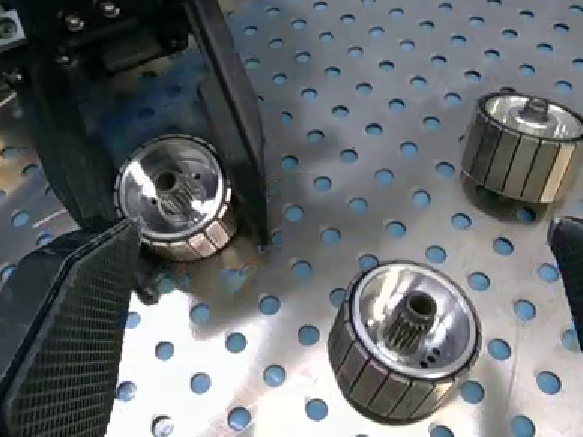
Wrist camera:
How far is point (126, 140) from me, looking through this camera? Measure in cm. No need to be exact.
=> 22
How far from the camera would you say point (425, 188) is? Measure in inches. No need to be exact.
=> 8
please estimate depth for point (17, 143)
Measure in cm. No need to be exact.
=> 22
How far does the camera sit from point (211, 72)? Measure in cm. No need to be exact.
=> 17
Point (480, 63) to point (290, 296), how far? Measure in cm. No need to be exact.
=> 12
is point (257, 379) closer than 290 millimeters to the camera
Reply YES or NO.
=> YES.
